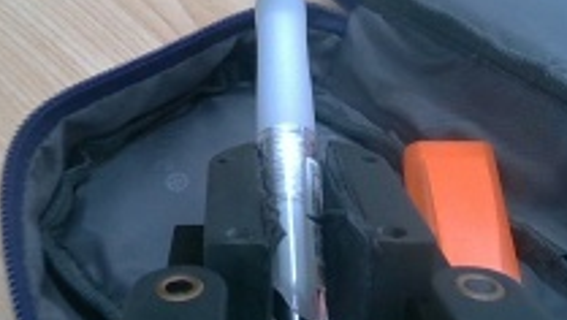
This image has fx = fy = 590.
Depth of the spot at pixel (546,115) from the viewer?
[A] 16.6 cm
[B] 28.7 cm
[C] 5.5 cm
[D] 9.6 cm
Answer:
[A] 16.6 cm
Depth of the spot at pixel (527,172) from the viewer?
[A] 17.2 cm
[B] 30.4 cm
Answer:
[A] 17.2 cm
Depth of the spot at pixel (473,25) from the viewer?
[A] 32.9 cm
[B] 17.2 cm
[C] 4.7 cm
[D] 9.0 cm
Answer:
[B] 17.2 cm
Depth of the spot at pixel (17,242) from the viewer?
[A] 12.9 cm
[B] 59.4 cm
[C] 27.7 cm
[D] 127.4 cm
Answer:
[A] 12.9 cm
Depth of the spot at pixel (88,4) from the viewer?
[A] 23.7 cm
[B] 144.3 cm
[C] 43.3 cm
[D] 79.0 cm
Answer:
[A] 23.7 cm
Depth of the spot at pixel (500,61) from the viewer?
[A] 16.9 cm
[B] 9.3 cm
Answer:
[A] 16.9 cm
